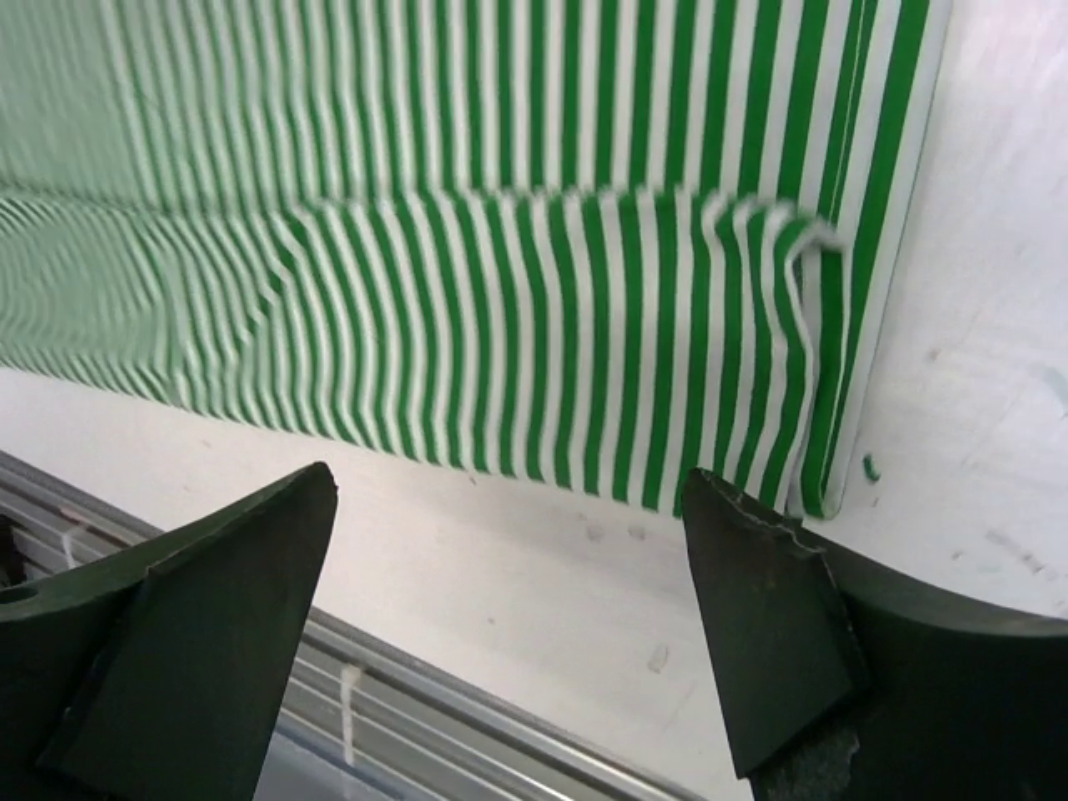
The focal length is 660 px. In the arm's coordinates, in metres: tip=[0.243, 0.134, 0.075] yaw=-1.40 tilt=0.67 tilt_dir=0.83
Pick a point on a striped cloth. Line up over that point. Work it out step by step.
Striped cloth: pixel (473, 234)
Spot straight below the gripper: (602, 398)
Error right in the image ~ -0.043 m
Error up in the image ~ 0.047 m
Image right, in the arm's axes = (cos(yaw), sin(yaw)) = (cos(-1.40), sin(-1.40)) = (0.170, -0.985)
Image up, in the arm's axes = (-sin(yaw), cos(yaw)) = (0.985, 0.170)
Move = error right * image right + error up * image up = -0.043 * (0.170, -0.985) + 0.047 * (0.985, 0.170) = (0.039, 0.050) m
Goal = tip + move = (0.243, 0.134) + (0.039, 0.050) = (0.282, 0.184) m
Length of the move = sqrt(0.039**2 + 0.050**2) = 0.063 m
Already lined up (within 0.02 m)? 0.063 >= 0.02, so no
